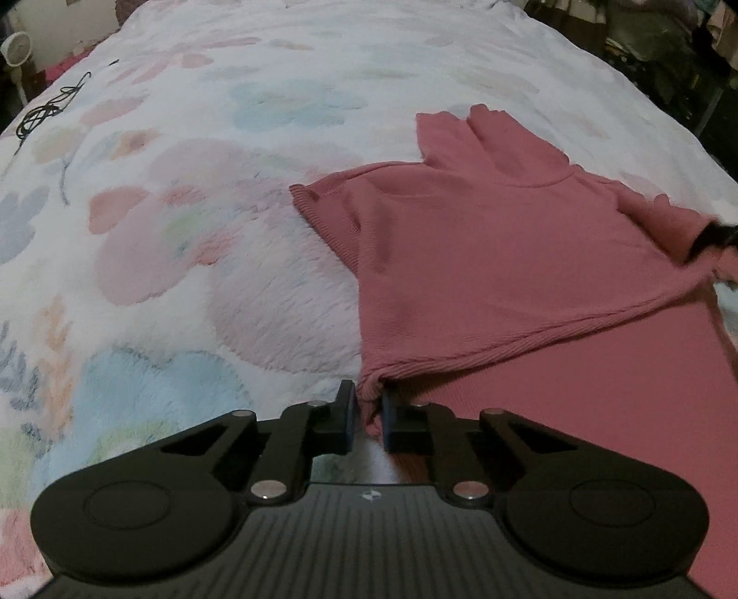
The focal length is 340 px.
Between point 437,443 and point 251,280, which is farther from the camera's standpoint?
point 251,280

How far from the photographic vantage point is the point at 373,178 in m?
0.237

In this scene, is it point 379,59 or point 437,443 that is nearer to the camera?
point 437,443

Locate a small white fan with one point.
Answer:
(16, 46)

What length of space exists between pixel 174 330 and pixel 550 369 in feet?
0.718

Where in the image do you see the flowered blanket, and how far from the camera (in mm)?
(207, 221), 213 mm

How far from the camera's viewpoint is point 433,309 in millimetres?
183

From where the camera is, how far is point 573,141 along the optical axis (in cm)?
36.6

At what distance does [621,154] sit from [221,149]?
0.533 meters

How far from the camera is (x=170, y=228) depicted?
20.8 centimetres

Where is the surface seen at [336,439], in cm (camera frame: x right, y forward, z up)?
(-1.0, 9.5, -4.0)

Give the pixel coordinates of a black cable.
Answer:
(46, 108)

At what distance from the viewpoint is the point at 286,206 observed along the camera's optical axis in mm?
231

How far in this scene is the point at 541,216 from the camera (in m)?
0.238

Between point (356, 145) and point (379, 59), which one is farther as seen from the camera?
point (379, 59)

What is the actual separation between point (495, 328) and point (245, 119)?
33.0 cm

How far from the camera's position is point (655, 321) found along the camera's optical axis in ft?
0.642

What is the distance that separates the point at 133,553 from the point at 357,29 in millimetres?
814

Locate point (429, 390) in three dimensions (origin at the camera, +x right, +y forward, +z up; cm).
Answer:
(2.9, 16.4, -4.2)

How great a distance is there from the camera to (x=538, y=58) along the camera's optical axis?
1.886 feet
